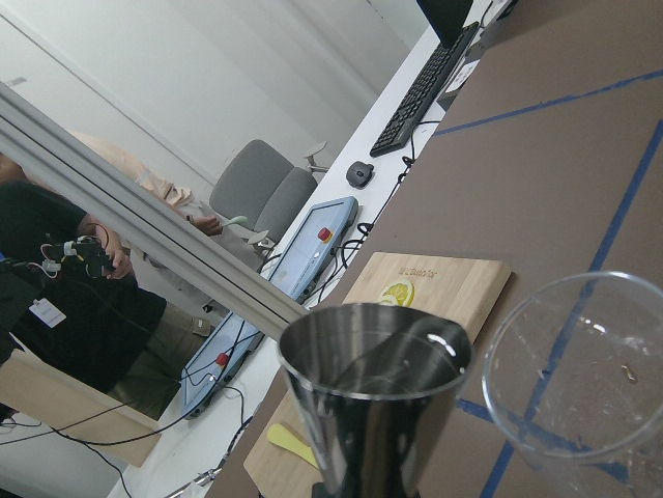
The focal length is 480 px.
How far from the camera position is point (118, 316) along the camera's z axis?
4.999 ft

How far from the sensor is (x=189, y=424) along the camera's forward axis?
3.668 ft

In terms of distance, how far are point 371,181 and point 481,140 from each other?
51.2 cm

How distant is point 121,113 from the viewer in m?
2.376

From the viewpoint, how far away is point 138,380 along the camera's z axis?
1.552m

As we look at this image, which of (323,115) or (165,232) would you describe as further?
(323,115)

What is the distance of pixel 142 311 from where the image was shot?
1589 millimetres

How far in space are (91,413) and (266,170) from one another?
1.432m

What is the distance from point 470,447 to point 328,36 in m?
2.447

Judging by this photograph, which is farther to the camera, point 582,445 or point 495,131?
point 495,131

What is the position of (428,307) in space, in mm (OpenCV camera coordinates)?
(102, 59, 512)

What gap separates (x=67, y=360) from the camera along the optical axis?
146.6 cm

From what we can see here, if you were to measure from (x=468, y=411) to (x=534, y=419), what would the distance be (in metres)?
0.267

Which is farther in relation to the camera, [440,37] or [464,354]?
[440,37]

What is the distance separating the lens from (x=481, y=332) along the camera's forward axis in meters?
0.458

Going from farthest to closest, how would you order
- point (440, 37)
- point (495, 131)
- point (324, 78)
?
point (324, 78) → point (440, 37) → point (495, 131)

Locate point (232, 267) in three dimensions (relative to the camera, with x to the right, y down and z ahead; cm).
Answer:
(-13.3, 2.0, 64.2)

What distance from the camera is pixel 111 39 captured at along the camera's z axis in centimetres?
234.3

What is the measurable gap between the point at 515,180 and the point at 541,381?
437 mm

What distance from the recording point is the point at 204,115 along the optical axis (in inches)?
100.24

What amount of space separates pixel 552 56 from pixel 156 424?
1197mm

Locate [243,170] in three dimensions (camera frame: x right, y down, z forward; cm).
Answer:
(-41.4, -38.1, 226.8)

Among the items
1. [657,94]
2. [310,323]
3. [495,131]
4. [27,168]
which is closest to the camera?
[310,323]
